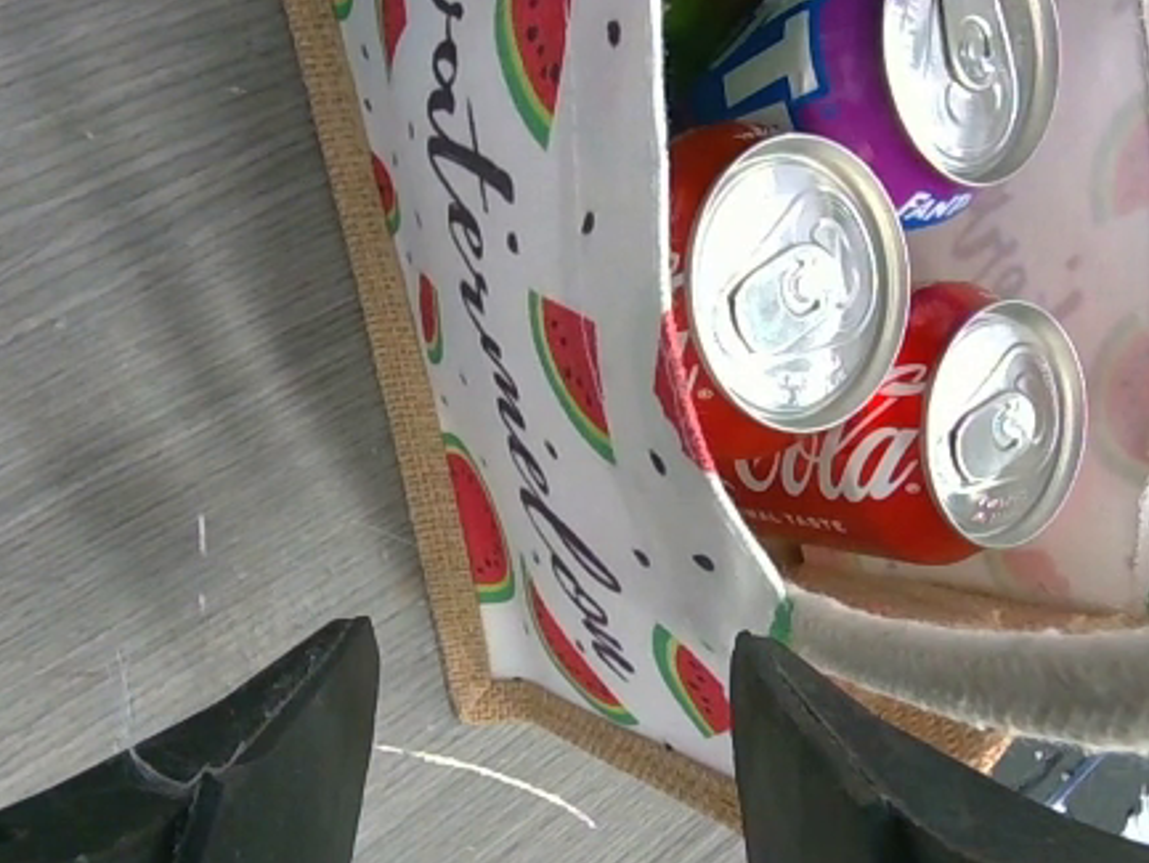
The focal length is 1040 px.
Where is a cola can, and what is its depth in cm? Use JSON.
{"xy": [951, 468], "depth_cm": 21.8}
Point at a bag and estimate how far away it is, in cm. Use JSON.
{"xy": [478, 70], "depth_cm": 17.1}
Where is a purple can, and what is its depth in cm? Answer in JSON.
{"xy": [903, 46], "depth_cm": 19.7}
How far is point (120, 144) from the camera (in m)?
0.235
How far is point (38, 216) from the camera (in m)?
0.229
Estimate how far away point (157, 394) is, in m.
0.246
